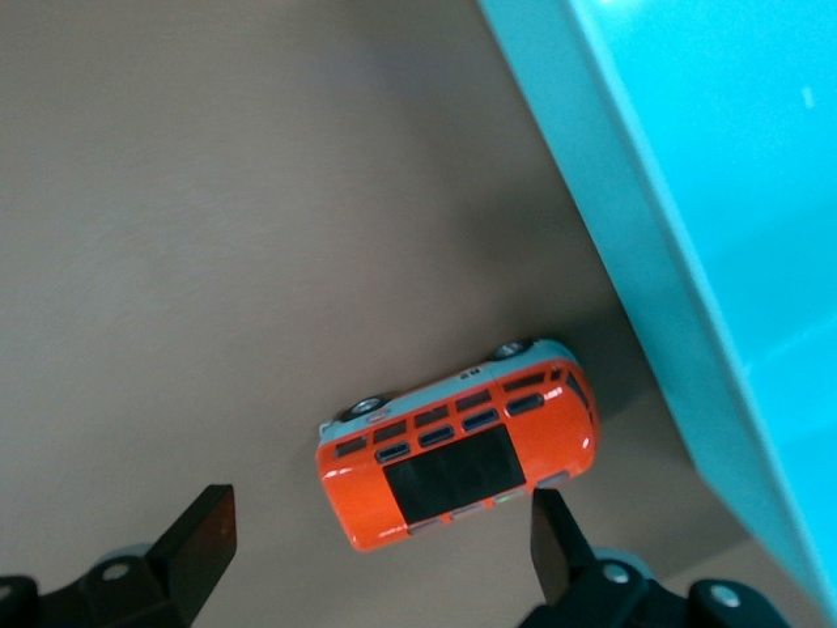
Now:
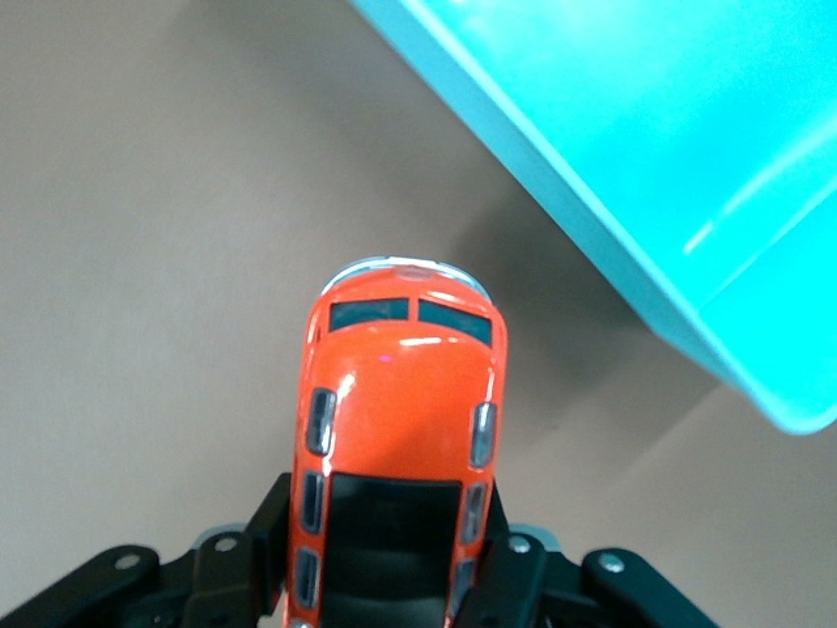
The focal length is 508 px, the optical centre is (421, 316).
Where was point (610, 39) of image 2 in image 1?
[754, 168]
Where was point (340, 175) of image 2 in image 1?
[434, 213]
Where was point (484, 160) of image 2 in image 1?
[587, 247]
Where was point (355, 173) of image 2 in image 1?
[450, 216]
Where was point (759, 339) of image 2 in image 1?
[818, 531]
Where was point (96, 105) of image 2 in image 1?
[201, 53]
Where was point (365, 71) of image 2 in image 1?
[498, 115]
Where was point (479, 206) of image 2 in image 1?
[565, 291]
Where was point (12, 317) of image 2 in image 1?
[30, 245]
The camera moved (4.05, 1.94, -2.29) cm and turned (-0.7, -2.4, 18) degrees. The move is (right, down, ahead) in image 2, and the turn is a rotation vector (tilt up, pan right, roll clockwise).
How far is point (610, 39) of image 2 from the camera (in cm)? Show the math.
Same point in image 1: (754, 168)
Lens distortion: small
Corrected for the turn = (754, 168) rotated by (0.7, 2.4, -18) degrees = (721, 55)
Shift in x = 721 - 610 = 111 px
Pixels from centre = 721 - 421 = 300 px
Depth = (focal length × move right - pixels from centre × move ahead) / shift = (508 × 4.05 - 300 × (-2.29)) / 111 = (2057.4 - (-687)) / 111 = 2744.4 / 111 = 24.7 cm
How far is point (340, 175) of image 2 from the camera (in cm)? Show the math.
Same point in image 1: (434, 213)
Lens distortion: small
Corrected for the turn = (434, 213) rotated by (0.7, 2.4, -18) degrees = (421, 204)
Shift in x = 421 - 340 = 81 px
Pixels from centre = 421 - 421 = 0 px
Depth = (focal length × move right - pixels from centre × move ahead) / shift = (508 × 4.05 - 0 × (-2.29)) / 81 = (2057.4 - 0) / 81 = 2057.4 / 81 = 25.4 cm
